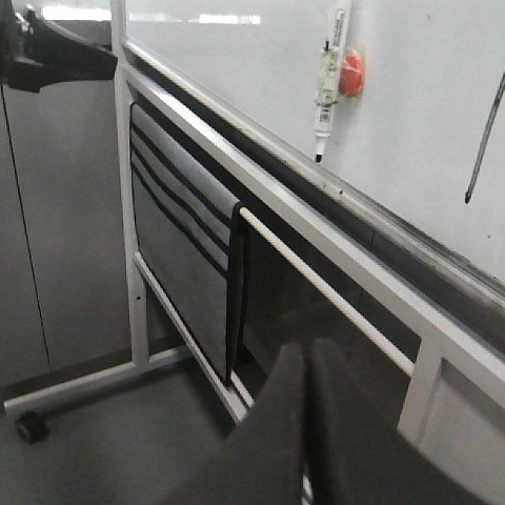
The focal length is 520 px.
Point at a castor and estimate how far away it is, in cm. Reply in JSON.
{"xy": [28, 427], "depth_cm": 109.2}
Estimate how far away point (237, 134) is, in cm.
55.0
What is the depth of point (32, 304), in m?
0.965
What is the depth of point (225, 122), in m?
0.568
